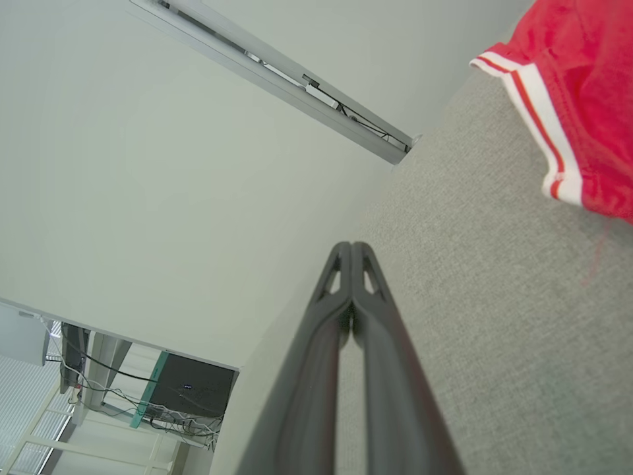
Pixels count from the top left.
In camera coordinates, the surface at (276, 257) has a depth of 0.899 m.
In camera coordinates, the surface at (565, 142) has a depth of 0.122 m.
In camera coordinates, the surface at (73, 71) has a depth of 0.661 m.
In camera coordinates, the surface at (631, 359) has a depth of 0.104 m.
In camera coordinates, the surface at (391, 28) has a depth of 0.547 m.
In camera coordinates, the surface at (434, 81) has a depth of 0.591 m.
